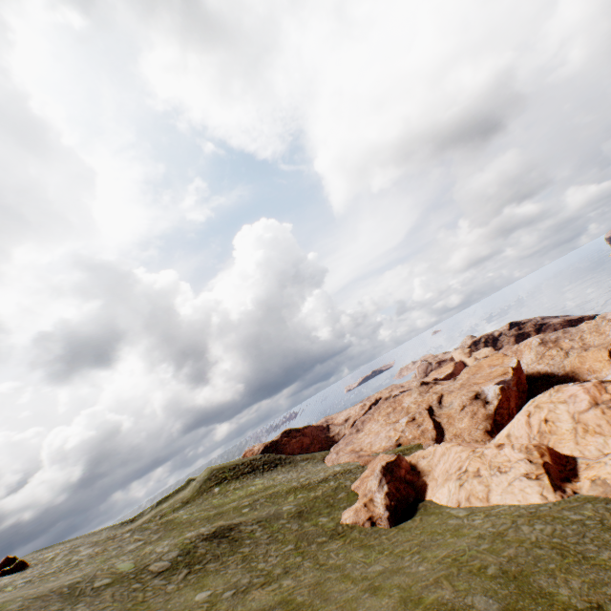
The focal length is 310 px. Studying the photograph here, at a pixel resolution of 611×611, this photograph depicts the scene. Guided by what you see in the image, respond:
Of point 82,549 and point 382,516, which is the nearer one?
point 382,516

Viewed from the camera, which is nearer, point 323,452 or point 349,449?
point 349,449

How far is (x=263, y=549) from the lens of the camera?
22.2 meters

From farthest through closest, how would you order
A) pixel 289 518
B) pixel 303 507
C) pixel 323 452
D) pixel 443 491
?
pixel 323 452 > pixel 303 507 > pixel 289 518 > pixel 443 491

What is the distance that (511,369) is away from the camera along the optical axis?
1927 inches

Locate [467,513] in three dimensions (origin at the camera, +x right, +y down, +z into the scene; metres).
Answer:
(10.87, 13.94, 20.52)

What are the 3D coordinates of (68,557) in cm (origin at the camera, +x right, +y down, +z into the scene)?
(-2314, 2454, 2980)

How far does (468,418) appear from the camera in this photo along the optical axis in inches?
1640

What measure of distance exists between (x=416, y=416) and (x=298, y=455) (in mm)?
26843

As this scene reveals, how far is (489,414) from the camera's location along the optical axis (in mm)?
39875

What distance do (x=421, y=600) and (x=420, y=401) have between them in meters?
46.6

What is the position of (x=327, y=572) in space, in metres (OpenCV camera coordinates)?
(1.26, 14.98, 17.16)

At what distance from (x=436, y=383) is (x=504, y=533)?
5972cm

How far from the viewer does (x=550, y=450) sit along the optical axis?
69.7 feet

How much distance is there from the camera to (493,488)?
852 inches

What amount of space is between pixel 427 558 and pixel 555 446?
54.8 ft

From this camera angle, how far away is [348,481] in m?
35.5

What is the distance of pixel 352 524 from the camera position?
24.0 m

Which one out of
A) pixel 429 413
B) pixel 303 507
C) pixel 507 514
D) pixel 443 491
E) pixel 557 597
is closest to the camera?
pixel 557 597

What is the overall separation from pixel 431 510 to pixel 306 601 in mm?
13450

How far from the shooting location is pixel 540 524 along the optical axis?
1537 centimetres

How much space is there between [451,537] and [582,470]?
10070mm
